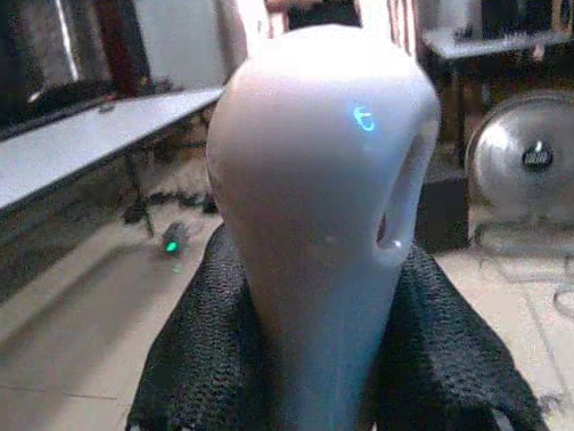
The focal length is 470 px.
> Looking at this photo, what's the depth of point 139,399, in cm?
6.2 cm
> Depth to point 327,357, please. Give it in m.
0.065 m
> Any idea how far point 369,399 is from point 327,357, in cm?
1.6 cm
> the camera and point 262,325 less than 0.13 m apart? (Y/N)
Y
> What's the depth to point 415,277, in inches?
2.9 in
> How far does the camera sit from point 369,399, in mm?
75 mm
